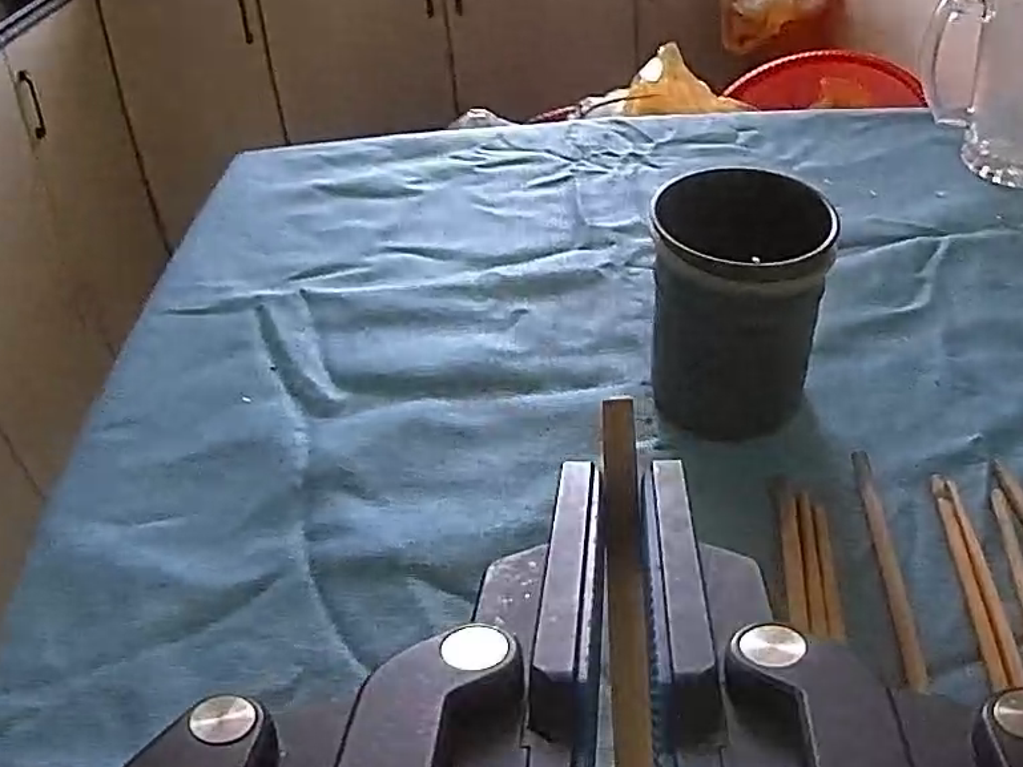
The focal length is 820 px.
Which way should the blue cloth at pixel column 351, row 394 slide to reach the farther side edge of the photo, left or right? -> Right.
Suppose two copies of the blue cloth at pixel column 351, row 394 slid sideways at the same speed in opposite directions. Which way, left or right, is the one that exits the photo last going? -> Right.
